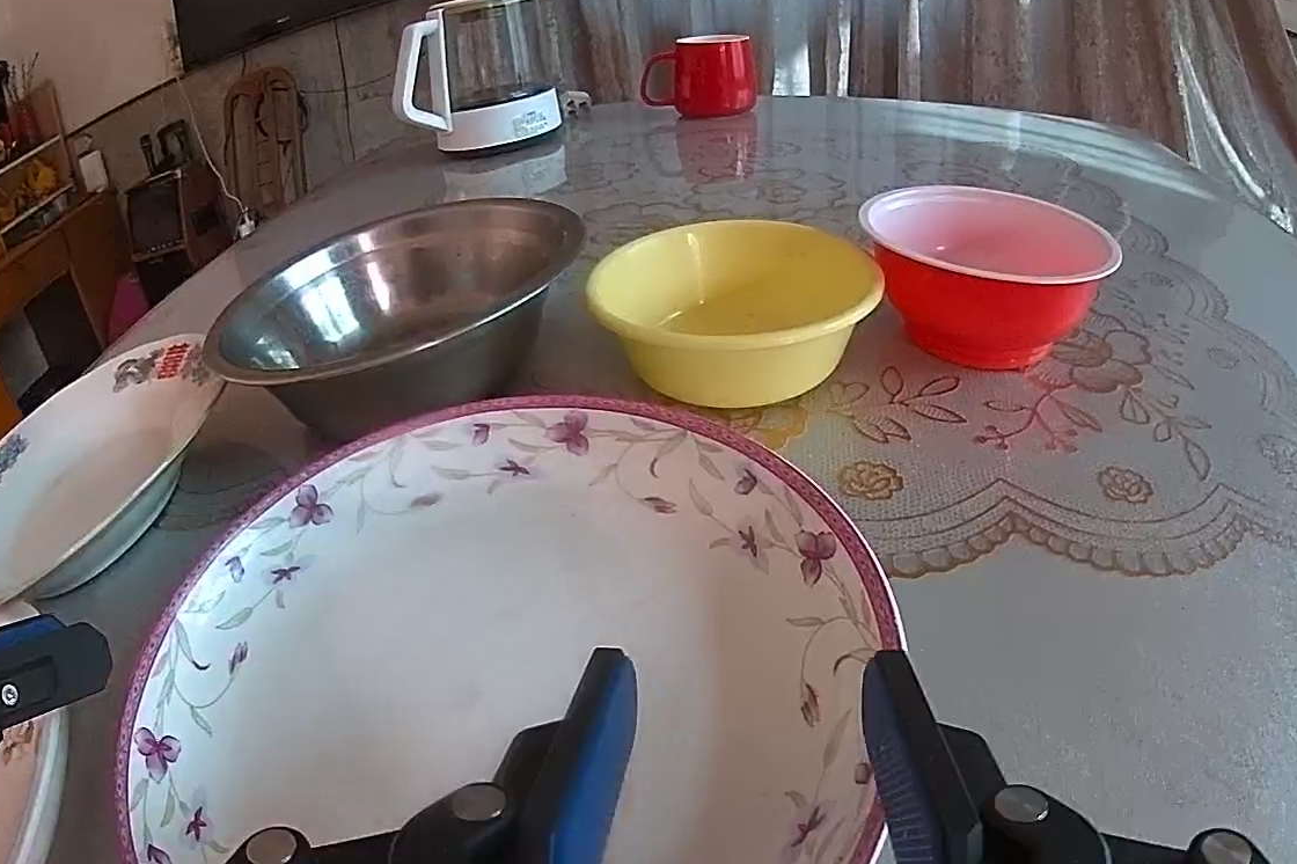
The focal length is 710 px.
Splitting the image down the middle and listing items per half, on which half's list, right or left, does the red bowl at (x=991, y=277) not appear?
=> Left
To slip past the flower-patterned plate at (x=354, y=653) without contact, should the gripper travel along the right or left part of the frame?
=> Right
